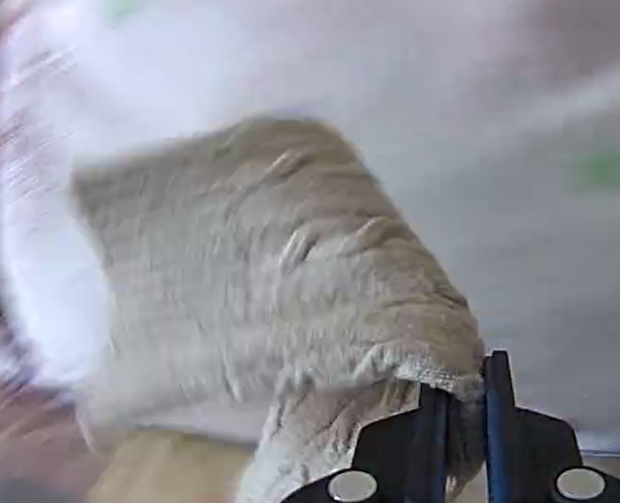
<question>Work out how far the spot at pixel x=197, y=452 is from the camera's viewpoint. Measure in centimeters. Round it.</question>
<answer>around 33 centimeters</answer>
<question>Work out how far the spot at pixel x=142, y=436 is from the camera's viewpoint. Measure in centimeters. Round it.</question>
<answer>around 34 centimeters</answer>
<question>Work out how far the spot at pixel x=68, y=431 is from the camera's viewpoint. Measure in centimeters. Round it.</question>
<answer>around 34 centimeters</answer>
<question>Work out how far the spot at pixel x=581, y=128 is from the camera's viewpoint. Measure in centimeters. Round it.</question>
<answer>around 21 centimeters</answer>
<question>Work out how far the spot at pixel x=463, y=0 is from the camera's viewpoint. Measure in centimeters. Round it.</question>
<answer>around 21 centimeters</answer>
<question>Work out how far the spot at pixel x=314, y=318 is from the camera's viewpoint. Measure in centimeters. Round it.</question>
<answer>around 13 centimeters</answer>
